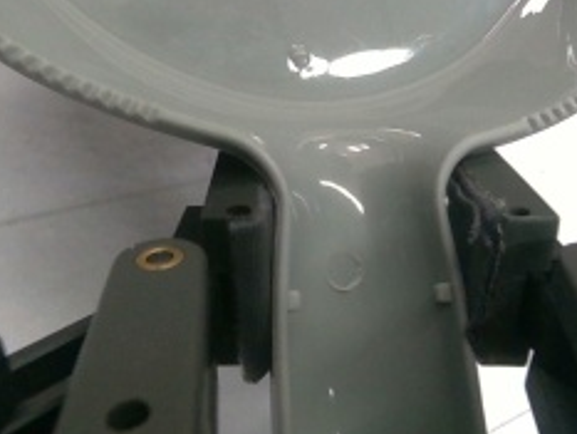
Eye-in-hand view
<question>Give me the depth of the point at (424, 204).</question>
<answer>Roughly 3.4 inches</answer>
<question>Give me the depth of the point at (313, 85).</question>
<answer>Roughly 4.3 inches</answer>
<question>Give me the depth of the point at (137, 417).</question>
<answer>Roughly 2.1 inches</answer>
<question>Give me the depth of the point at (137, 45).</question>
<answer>Roughly 4.2 inches</answer>
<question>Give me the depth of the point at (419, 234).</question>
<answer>Roughly 3.4 inches</answer>
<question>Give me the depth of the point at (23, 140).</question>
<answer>Roughly 5.6 inches</answer>
